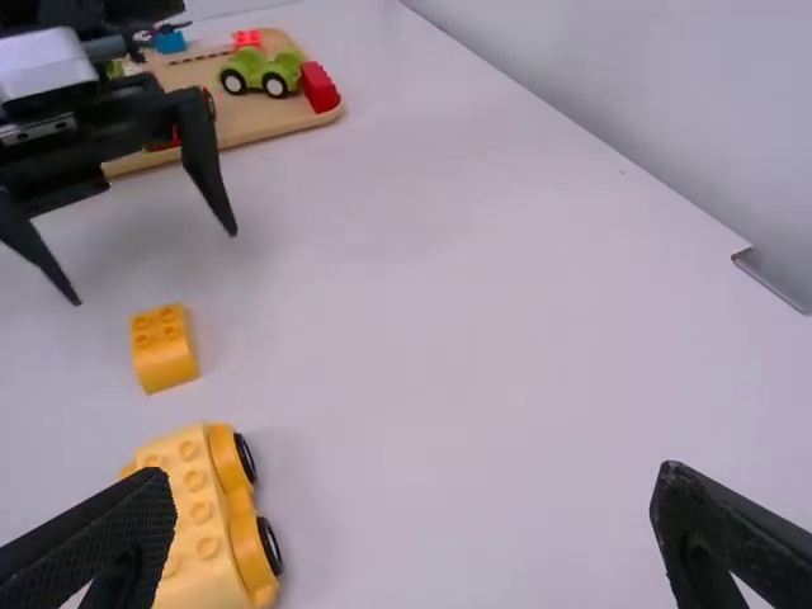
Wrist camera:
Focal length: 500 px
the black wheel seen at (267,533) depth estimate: 22.3 cm.
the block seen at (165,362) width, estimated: 3.3 cm.
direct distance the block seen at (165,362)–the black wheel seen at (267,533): 12.8 cm.
